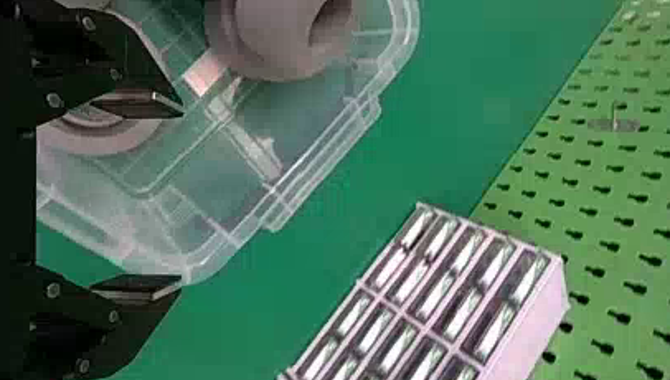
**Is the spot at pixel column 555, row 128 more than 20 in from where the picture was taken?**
Yep.

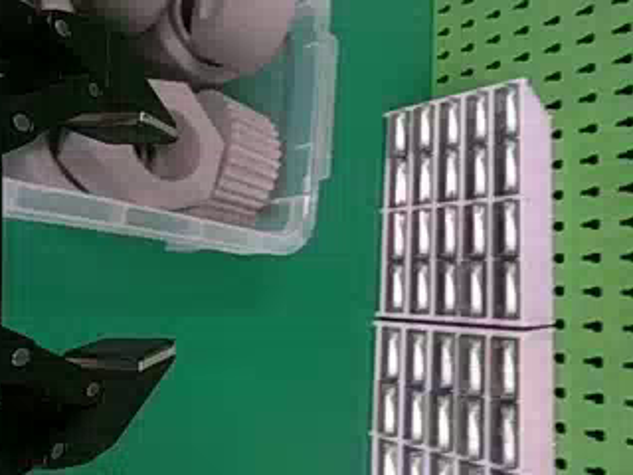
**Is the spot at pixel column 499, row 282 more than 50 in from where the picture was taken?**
Nope.

